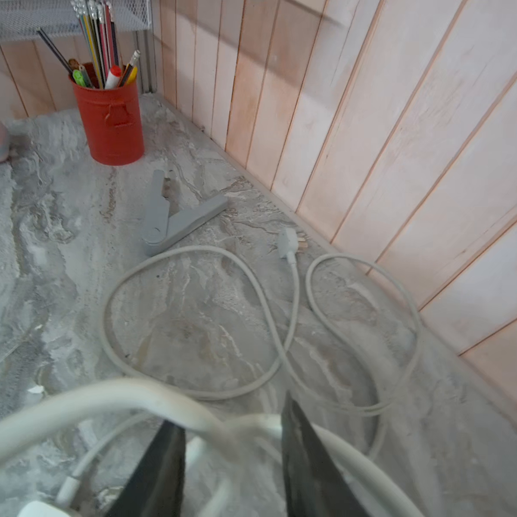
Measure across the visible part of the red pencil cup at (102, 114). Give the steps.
Actual size: about 8.7 cm
Opposite edges: (81, 119), (138, 106)
Apparent size = sqrt((138 - 81)^2 + (119 - 106)^2) = 58 px
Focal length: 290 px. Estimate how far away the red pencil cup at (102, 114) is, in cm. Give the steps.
Distance from the camera = focal length * actual size / apparent size = 290 * 8.7 / 58 = 43.5 cm
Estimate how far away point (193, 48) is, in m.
0.54
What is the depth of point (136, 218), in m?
0.42
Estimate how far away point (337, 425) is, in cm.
28.0
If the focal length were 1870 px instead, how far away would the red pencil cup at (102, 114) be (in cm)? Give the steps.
Distance from the camera = focal length * actual size / apparent size = 1870 * 8.7 / 58 = 280.5 cm
